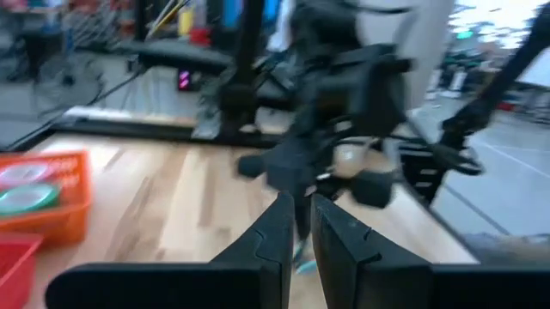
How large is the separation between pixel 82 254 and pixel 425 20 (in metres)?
0.67

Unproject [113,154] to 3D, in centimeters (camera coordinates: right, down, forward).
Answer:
(-34.8, -0.7, 58.8)

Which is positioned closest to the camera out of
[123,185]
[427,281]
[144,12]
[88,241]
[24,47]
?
[427,281]

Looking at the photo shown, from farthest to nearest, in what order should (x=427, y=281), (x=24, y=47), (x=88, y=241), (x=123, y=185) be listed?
(x=24, y=47) > (x=123, y=185) > (x=88, y=241) > (x=427, y=281)

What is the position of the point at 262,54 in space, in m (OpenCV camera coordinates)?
(-0.028, -0.195, 0.525)

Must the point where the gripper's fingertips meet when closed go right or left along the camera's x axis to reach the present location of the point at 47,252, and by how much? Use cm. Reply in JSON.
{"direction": "left", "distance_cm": 29.2}

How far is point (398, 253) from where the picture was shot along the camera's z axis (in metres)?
0.06

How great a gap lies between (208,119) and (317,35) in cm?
43.8

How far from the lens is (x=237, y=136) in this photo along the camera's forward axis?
27.19 inches

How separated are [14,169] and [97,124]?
289 mm

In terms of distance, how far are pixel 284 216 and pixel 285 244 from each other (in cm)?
1.5

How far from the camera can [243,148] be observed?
698 millimetres

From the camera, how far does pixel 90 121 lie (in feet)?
2.18

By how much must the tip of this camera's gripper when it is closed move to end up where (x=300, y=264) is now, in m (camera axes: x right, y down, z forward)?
(0.020, 0.125, 0.262)

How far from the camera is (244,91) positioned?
1.834ft

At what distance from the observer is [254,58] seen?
20.52 inches

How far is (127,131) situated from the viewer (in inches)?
25.36

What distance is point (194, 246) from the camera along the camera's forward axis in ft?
1.27

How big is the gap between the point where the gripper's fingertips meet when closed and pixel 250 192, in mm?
429

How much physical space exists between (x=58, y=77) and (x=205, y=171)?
11.343ft

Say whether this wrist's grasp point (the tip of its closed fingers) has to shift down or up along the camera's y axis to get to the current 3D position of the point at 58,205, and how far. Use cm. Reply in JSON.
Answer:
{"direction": "down", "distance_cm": 4.6}

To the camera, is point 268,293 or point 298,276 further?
point 298,276

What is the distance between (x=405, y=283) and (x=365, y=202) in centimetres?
24.0

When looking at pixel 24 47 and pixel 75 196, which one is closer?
pixel 75 196

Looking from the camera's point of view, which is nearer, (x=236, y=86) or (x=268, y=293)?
(x=268, y=293)

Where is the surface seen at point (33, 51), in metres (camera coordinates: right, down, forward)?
(-2.521, -1.099, 2.841)

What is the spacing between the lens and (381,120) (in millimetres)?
242
